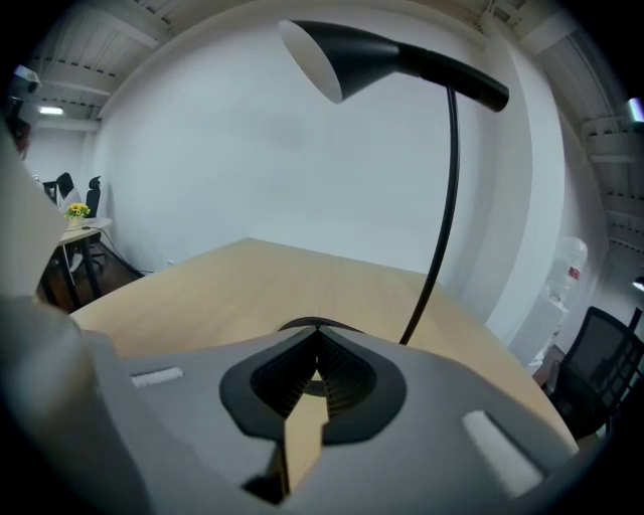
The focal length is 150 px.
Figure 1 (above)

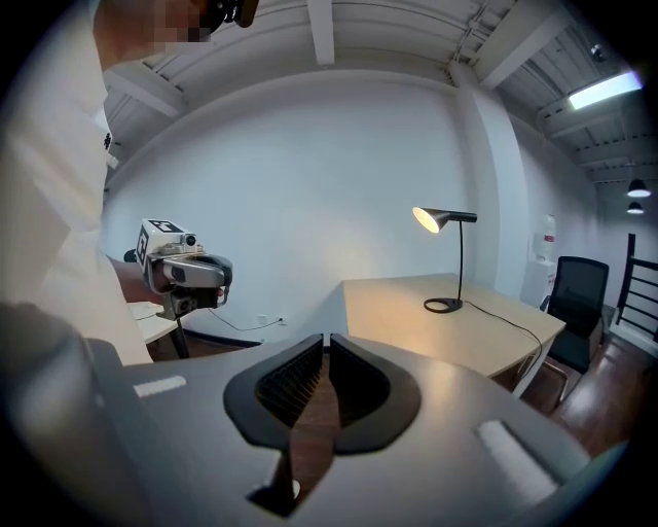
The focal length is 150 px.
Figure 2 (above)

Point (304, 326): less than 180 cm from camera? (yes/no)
Yes.
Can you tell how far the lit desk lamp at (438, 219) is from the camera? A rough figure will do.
Roughly 56 cm.
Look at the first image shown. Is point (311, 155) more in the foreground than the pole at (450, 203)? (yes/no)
No.
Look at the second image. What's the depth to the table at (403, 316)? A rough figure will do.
Roughly 60 cm.
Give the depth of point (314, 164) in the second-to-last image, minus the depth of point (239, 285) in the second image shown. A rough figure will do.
-72 cm.
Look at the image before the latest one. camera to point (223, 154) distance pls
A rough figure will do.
Roughly 64 cm.
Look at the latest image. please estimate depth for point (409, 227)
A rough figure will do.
Roughly 112 cm.
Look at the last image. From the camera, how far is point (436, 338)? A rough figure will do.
Roughly 43 cm.
